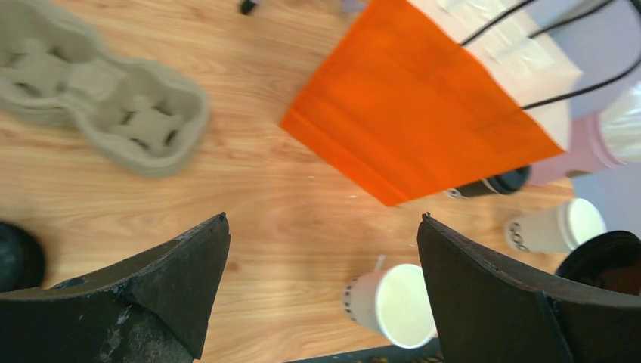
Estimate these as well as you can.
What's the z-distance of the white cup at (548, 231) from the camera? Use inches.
approximately 20.7 in
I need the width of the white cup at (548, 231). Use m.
approximately 0.071 m
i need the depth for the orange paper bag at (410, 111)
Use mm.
approximately 329 mm
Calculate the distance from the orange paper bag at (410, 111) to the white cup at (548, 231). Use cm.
approximately 37.0 cm
